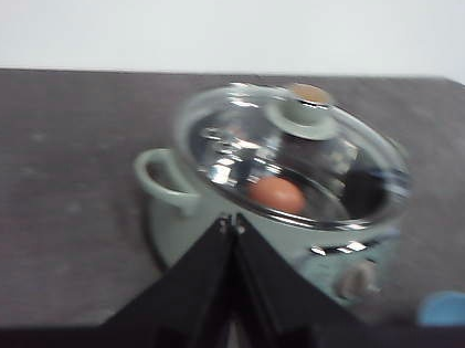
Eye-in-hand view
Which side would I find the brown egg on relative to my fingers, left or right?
Right
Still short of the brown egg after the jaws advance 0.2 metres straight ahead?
Yes
